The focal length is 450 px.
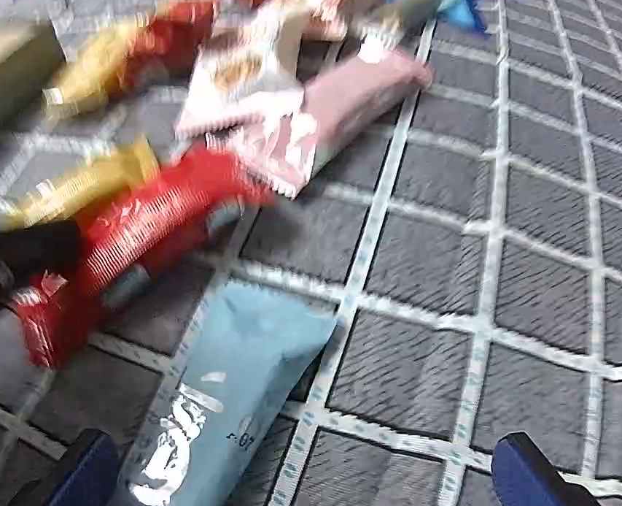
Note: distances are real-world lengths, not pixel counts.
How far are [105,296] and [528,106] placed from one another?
205 mm

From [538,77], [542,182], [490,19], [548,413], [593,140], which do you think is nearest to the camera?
[548,413]

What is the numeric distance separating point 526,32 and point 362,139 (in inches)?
7.44

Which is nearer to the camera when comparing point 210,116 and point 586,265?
point 586,265

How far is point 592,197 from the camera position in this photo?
0.17 meters

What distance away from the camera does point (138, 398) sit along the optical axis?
109 millimetres

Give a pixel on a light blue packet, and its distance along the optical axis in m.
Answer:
(218, 426), 0.101 m

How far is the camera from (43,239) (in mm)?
104

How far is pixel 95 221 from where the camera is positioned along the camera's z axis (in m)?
0.12

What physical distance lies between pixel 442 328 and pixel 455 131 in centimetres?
9.5

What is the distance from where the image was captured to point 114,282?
119 millimetres

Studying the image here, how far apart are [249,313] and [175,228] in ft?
0.11

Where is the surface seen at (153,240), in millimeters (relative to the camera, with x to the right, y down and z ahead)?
(-44, -4, 121)

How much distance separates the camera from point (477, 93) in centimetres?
20.1

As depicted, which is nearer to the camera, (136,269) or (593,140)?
(136,269)

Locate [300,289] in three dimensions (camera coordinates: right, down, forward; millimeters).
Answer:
(-3, 11, 132)

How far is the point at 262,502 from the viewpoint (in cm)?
9.5

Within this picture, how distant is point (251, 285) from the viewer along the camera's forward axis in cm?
12.9
